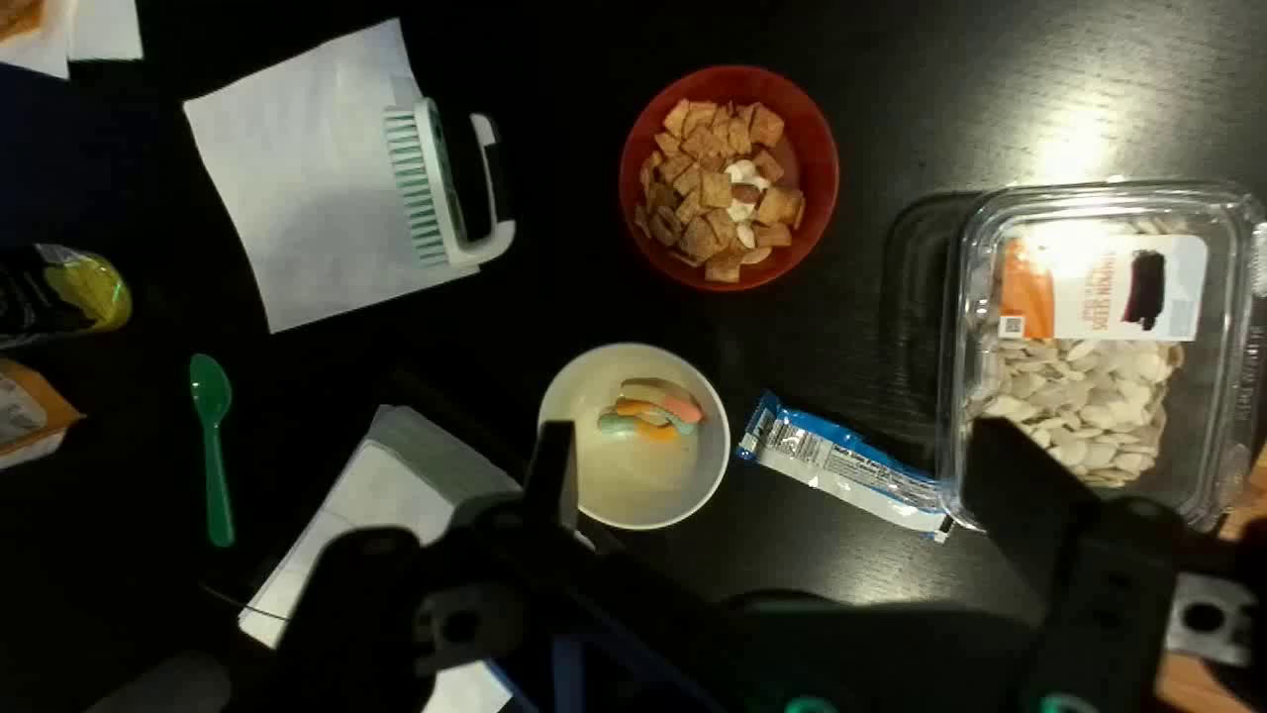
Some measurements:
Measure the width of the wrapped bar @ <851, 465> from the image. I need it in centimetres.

3.9 centimetres or so.

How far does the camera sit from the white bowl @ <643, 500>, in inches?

The camera is 18.0 inches from the white bowl @ <643, 500>.

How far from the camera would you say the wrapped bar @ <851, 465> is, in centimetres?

Close to 45.9 centimetres.

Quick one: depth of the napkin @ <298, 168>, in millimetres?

The camera is 503 millimetres from the napkin @ <298, 168>.

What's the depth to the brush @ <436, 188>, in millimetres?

It's about 449 millimetres away.

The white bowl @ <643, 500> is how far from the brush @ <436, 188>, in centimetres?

Around 23.4 centimetres.

